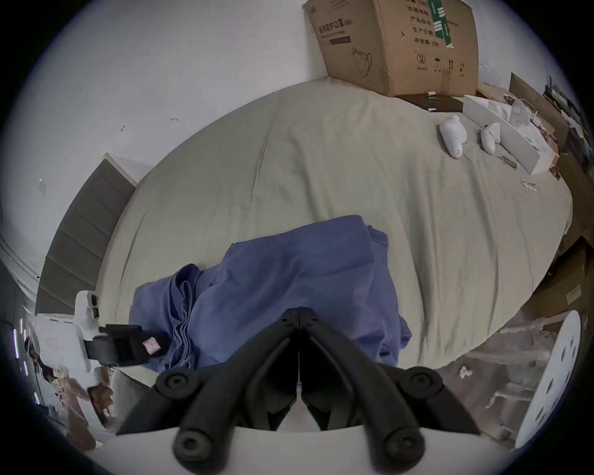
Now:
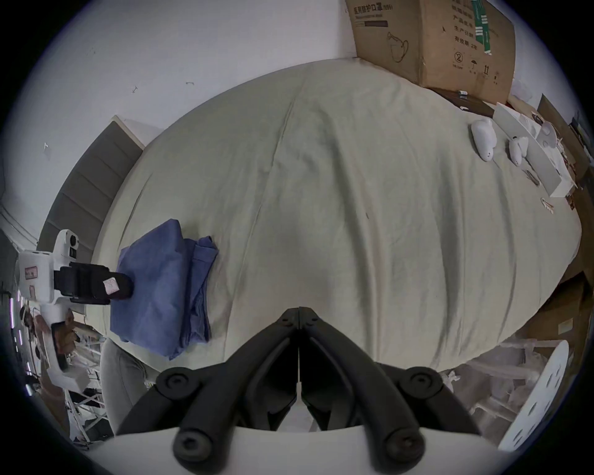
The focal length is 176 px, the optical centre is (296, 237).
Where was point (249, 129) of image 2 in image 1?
[230, 165]
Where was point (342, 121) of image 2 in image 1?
[312, 148]
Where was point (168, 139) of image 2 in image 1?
[158, 177]
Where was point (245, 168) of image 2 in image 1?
[228, 205]
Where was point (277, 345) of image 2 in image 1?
on the gripper
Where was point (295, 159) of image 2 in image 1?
[271, 192]
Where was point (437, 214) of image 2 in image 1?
[405, 224]
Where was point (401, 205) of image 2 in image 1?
[368, 222]
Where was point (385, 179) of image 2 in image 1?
[353, 199]
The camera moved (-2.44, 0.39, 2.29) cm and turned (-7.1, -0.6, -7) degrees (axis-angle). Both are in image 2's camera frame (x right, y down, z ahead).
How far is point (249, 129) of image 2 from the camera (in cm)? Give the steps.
Match in image 1: (230, 165)
Lens distortion: too large to triangulate
Depth by eye ≈ 33.4 cm
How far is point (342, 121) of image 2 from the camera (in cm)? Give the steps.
Match in image 1: (312, 148)
Lens distortion: too large to triangulate
Depth by eye ≈ 26.1 cm
